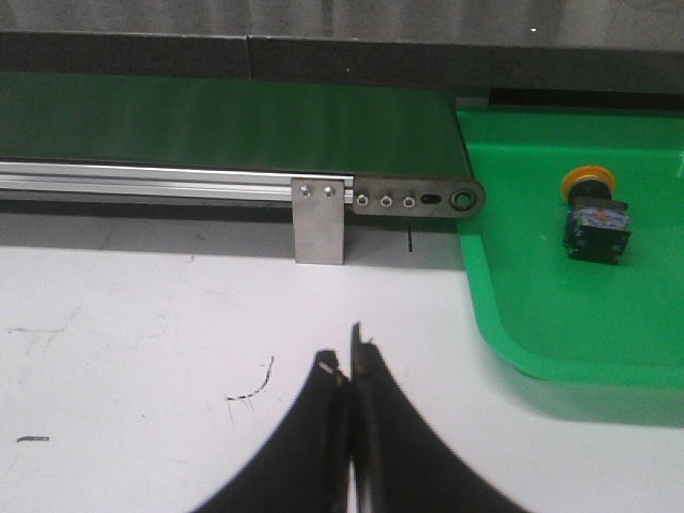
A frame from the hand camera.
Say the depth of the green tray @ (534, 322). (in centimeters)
about 32.4 cm
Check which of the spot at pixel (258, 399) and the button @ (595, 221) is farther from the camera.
the button @ (595, 221)
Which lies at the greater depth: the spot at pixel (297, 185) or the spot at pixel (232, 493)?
the spot at pixel (297, 185)
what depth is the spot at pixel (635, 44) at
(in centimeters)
about 46.7 cm
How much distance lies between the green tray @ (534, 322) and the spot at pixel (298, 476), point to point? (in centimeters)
about 28.5 cm
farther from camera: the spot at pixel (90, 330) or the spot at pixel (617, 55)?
the spot at pixel (617, 55)
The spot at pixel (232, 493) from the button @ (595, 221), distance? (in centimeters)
about 34.8 cm
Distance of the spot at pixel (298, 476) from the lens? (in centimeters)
about 6.9 cm
